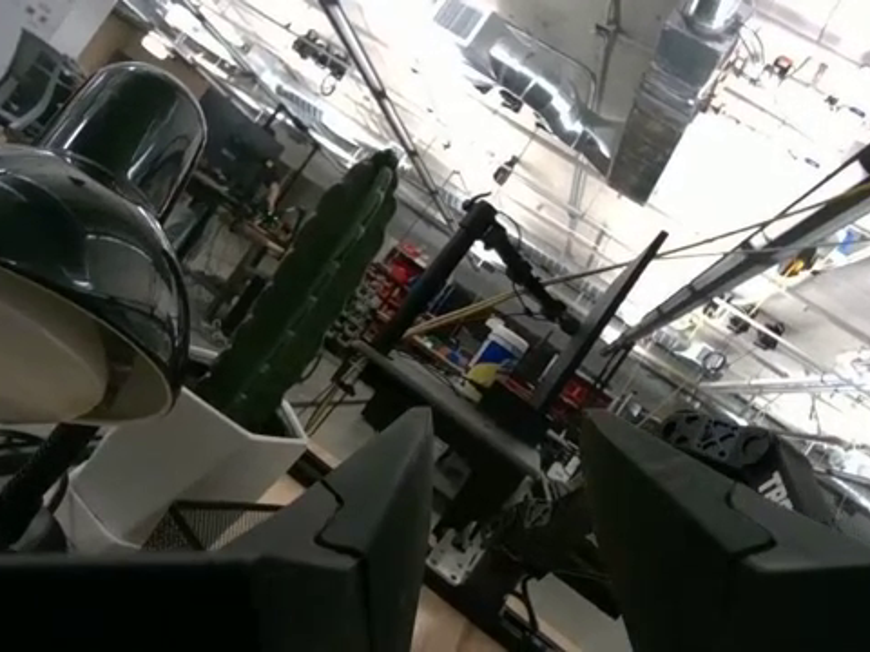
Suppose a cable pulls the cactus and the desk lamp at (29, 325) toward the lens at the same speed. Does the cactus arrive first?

No

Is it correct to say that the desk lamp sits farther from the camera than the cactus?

No

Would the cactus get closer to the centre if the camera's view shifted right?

No

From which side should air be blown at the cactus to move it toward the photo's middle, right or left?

Left

